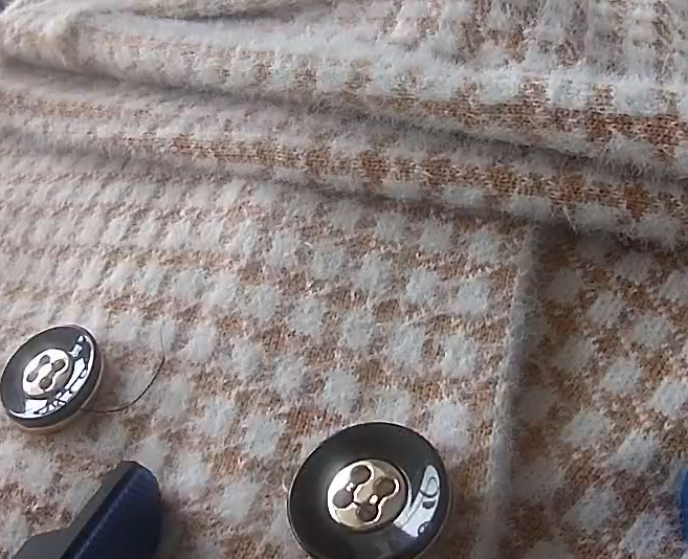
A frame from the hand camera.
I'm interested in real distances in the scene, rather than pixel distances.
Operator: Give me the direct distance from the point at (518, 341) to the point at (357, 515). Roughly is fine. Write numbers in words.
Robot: two inches
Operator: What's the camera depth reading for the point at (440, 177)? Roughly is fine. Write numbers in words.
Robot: six inches
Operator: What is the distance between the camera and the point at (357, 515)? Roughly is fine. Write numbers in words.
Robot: four inches
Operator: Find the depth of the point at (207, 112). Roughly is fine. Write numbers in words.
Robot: seven inches
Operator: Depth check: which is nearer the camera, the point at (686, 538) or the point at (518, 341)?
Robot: the point at (686, 538)
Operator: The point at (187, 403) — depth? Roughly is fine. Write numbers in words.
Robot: five inches
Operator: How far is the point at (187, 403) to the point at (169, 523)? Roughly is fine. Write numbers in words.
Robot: one inch
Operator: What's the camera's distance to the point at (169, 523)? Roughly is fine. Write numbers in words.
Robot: four inches
